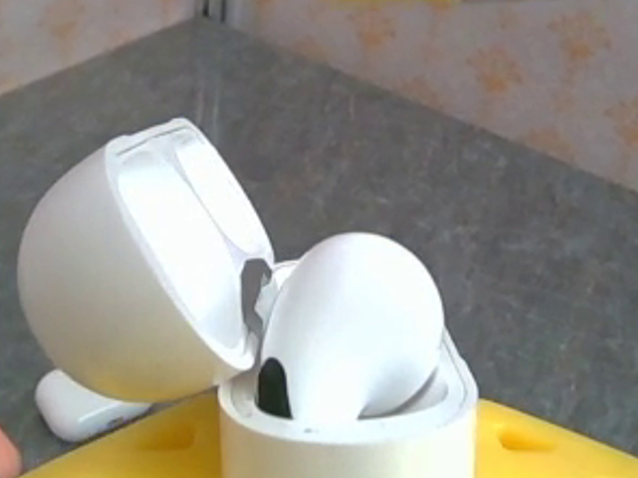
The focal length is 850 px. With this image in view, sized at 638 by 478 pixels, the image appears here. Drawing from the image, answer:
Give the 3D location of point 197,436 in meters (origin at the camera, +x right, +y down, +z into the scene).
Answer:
(-0.011, 0.018, 0.080)

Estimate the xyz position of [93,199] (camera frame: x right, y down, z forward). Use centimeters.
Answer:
(-1.6, -0.3, 6.2)

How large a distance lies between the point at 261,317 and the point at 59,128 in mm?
671

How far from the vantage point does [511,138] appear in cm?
83.2

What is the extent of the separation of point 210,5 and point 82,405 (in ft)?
1.956

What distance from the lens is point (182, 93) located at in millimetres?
770

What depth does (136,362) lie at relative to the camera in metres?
0.064

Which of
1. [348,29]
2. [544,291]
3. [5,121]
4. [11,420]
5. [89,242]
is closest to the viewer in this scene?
[89,242]

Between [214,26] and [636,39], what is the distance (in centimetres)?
43.2

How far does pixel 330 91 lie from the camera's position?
2.644 feet

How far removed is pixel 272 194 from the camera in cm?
66.1

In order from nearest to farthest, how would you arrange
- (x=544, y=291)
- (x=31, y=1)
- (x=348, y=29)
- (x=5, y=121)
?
(x=544, y=291) → (x=5, y=121) → (x=31, y=1) → (x=348, y=29)

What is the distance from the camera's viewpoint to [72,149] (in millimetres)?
679

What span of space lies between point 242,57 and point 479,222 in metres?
0.322

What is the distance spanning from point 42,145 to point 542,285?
40.3 cm

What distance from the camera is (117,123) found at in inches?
27.91

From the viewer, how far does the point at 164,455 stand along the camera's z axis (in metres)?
0.077

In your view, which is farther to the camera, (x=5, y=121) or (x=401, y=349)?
(x=5, y=121)

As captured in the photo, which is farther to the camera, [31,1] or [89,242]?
[31,1]

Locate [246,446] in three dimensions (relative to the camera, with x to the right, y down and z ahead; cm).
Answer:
(-0.5, 1.5, 6.5)

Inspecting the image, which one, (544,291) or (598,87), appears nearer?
(544,291)

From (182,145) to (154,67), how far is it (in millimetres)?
751

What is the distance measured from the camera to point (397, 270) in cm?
7.1
